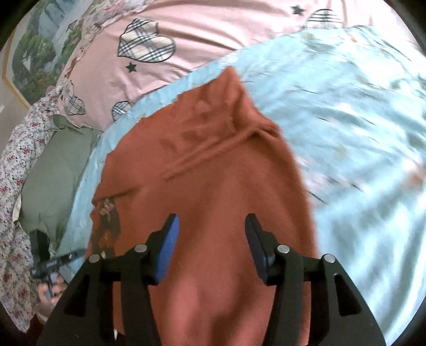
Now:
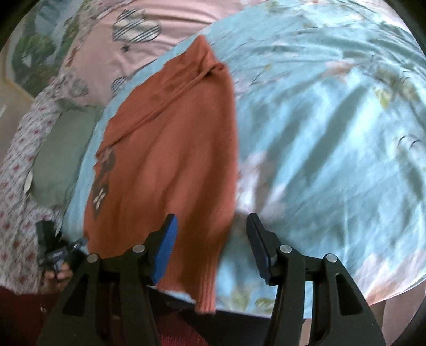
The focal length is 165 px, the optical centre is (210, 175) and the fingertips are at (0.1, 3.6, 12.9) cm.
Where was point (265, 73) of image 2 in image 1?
[339, 161]
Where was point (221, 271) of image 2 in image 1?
out of view
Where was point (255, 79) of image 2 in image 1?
[329, 171]
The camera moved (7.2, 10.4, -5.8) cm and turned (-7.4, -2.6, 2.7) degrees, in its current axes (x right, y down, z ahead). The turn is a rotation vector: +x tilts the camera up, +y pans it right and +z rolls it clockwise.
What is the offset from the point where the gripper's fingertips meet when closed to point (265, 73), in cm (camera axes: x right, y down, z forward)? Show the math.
Match in image 1: (339, 161)
Lens distortion: too large to triangulate
Depth by eye: about 18.7 cm
Right of the camera: about 7.6 cm
Down from the camera: about -14.3 cm
From the fingertips = (right, down, depth) - fingertips = (7.6, -14.3, 18.7) - (0.1, 3.6, 12.9) = (7.5, -17.9, 5.8) cm
Is that point where the fingertips would close? no
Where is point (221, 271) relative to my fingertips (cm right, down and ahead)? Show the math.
Match in image 1: out of view, so can't triangulate
Depth by eye: about 11.2 cm
Right of the camera: about 0.8 cm
Down from the camera: about 7.4 cm
From the fingertips = (right, down, depth) - fingertips = (0.8, 7.4, 11.2) - (0.1, 3.6, 12.9) = (0.7, 3.8, -1.7) cm
Is that point where the fingertips would close? no
